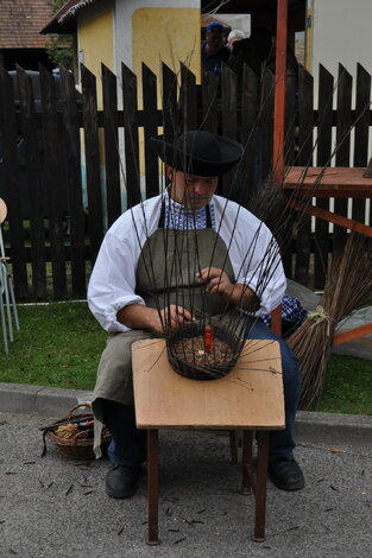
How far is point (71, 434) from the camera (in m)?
3.62
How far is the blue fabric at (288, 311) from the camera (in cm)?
461.7
